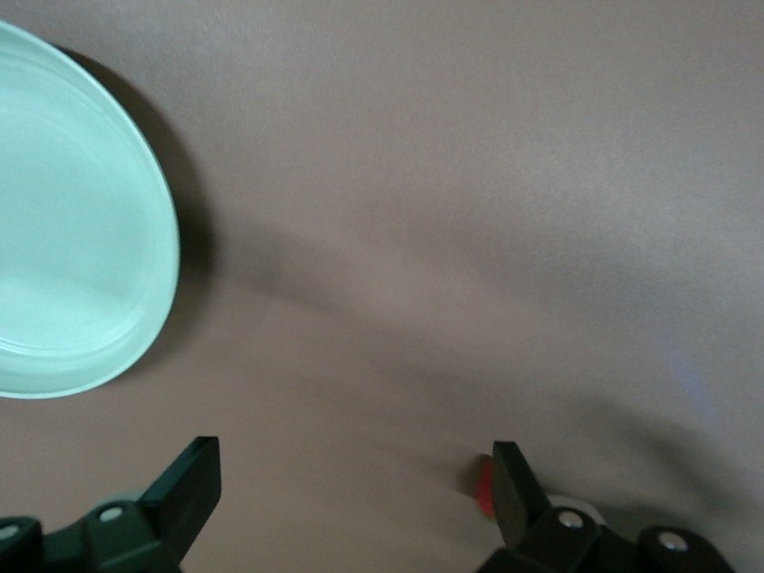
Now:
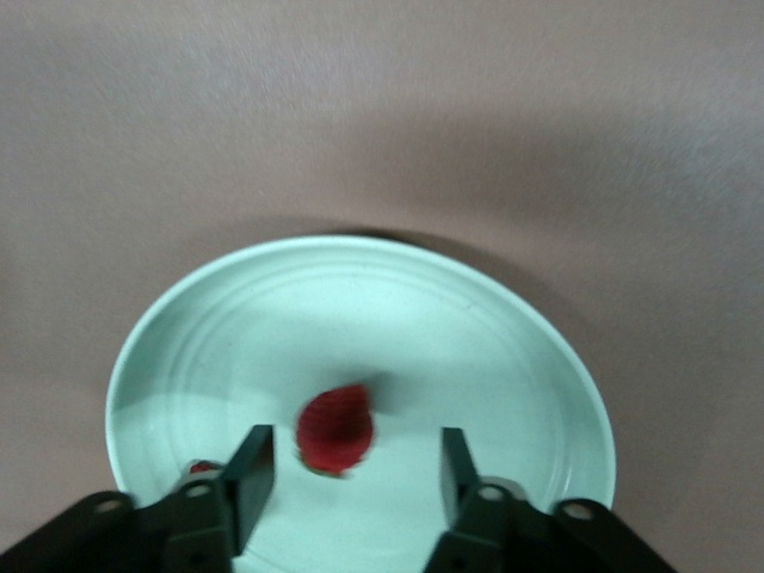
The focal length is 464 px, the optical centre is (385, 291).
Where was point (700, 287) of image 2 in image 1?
[269, 136]
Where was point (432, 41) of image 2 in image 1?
out of view
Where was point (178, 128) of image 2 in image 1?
out of view
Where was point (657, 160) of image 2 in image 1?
[236, 34]
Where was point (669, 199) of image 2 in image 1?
[245, 65]
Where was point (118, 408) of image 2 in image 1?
out of view
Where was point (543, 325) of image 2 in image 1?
[121, 115]
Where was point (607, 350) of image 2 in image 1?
[208, 175]
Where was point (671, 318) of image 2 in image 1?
[251, 157]
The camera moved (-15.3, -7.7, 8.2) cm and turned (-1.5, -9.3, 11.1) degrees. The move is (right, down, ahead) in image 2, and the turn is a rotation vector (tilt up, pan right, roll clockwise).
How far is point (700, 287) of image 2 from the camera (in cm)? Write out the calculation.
In image 1: (269, 136)
Lens distortion: small
Corrected for the turn = (269, 136) rotated by (1.5, 9.3, -11.1) degrees = (318, 145)
Parallax in x = 318 - 700 = -382 px
Pixels from centre = 318 - 385 = -67 px
Depth = (focal length * move right - pixels from centre * move ahead) / parallax = (464 * (-15.3) - (-67) * 8.2) / (-382) = (-7099.2 - (-549.4)) / (-382) = -6549.8 / (-382) = 17.1 cm
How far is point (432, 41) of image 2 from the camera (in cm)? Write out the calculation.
In image 1: out of view, so can't triangulate
Depth by eye ≈ 15.0 cm
